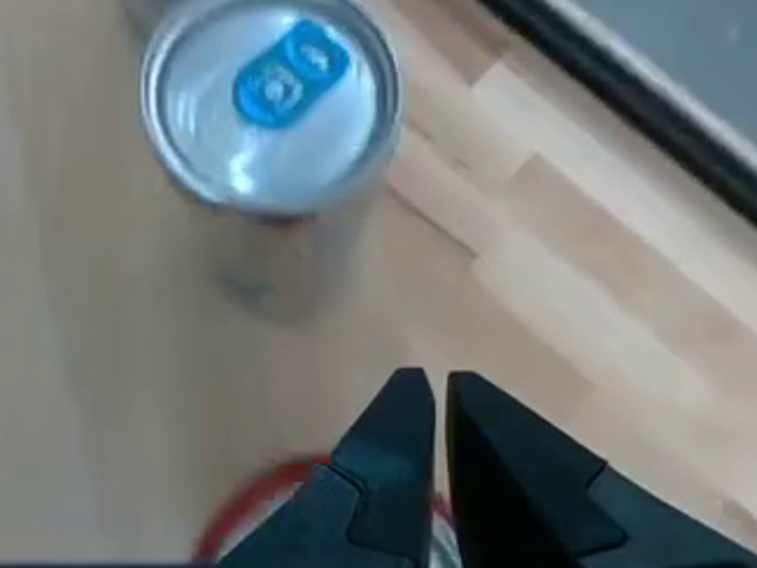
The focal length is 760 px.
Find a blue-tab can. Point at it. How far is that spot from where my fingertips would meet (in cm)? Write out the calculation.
Where the fingertips would meet: pixel (456, 409), depth: about 10.9 cm
Blue-tab can: pixel (271, 80), depth: about 15.2 cm
Forward = object depth - fingertip depth = 15.2 - 10.9 = 4.3 cm
Right of the fingertips: about -3.3 cm
Down from the fingertips: about -5.8 cm
Straight-line distance = sqrt(forward^2 + right^2 + down^2) = sqrt(4.3^2 + (-3.3)^2 + (-5.8)^2) = 7.9 cm
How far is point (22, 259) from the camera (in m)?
0.271
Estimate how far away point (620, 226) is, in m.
0.451
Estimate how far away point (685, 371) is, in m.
0.436
